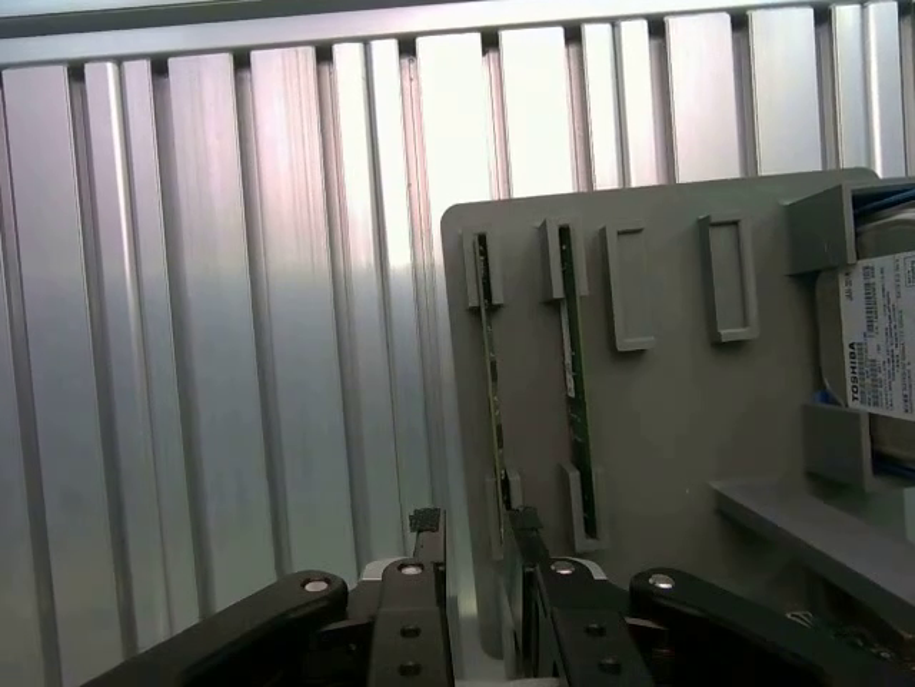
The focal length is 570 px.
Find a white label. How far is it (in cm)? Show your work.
Pixel: (878, 285)
Opposite edges: (877, 258), (877, 412)
Apparent size = 412 - 258 = 154 px
Physical size ≈ 6.1 cm
Distance from the camera = focal length · physical size / apparent size = 570 · 6.1 / 154 = 22.6 cm
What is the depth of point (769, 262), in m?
0.261
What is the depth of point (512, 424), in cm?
26.2
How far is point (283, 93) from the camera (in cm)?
27.0
